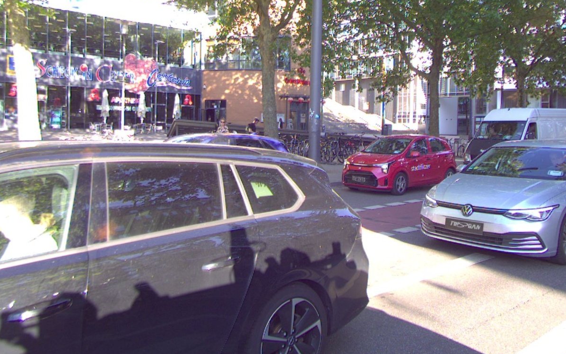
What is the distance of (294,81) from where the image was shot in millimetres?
45005

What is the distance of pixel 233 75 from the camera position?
44465mm

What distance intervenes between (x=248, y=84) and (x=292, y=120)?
7.91 m

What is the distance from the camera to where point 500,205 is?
5.68 m

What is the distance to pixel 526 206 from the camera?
5.51 m

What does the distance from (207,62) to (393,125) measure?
1315 inches

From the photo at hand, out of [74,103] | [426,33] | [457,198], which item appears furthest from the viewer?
[74,103]

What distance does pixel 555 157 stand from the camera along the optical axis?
7.01 meters

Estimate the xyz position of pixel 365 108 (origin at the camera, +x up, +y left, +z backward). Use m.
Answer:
(11.11, -13.92, -78.74)

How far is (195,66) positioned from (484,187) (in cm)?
4287

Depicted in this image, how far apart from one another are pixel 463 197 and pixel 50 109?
38.6 metres

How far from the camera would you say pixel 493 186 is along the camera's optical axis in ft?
19.8

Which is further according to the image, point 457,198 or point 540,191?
point 457,198

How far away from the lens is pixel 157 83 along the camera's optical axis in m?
42.9

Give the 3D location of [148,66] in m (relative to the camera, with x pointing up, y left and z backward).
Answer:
(9.81, 12.35, -42.11)

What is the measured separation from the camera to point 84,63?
38668mm

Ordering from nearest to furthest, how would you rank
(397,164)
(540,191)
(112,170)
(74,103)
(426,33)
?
(112,170) → (540,191) → (397,164) → (426,33) → (74,103)

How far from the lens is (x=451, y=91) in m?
71.0

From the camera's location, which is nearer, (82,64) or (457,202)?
(457,202)

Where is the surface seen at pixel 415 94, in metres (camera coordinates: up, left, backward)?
(12.58, -21.00, -74.35)

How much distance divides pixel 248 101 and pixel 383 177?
34259 mm

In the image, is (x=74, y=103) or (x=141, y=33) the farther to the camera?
(x=141, y=33)

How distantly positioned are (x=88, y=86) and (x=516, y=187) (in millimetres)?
39086
